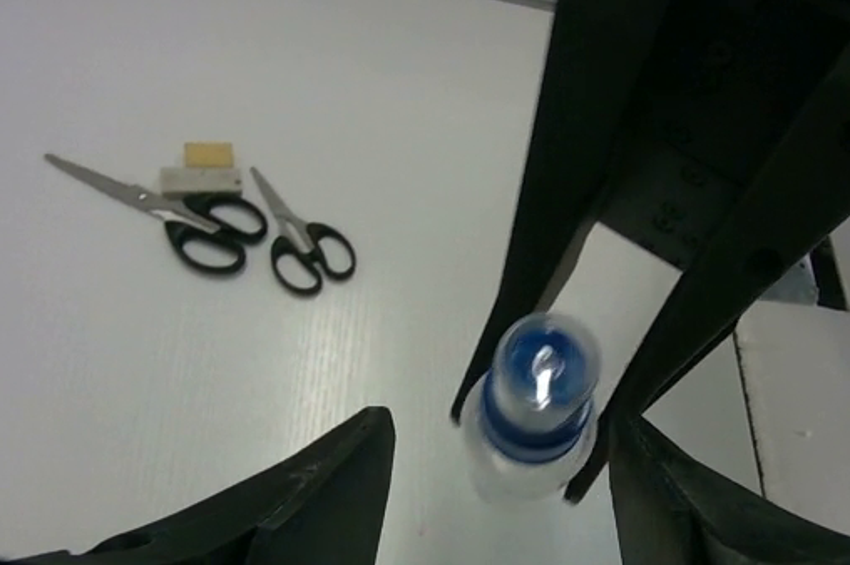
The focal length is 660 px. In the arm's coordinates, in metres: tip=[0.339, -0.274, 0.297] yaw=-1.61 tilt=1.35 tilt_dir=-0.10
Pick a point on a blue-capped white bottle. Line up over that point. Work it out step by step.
Blue-capped white bottle: pixel (527, 420)
Going straight down, the gripper lands at: (497, 421)
Offset right in the picture ≈ -0.001 m
Offset up in the picture ≈ -0.010 m
Picture right, in the arm's axes = (cos(yaw), sin(yaw)) = (cos(-1.61), sin(-1.61)) = (-0.039, -0.999)
Picture up, in the arm's axes = (-sin(yaw), cos(yaw)) = (0.999, -0.039)
Move = offset right * picture right + offset up * picture up = -0.001 * (-0.039, -0.999) + (-0.010) * (0.999, -0.039) = (-0.010, 0.001) m
New position = tip + move = (0.339, -0.274) + (-0.010, 0.001) = (0.329, -0.273) m
Length of the move = sqrt((-0.010)^2 + 0.001^2) = 0.010 m
Already lined up (within 0.02 m)? 0.010 < 0.02, so yes
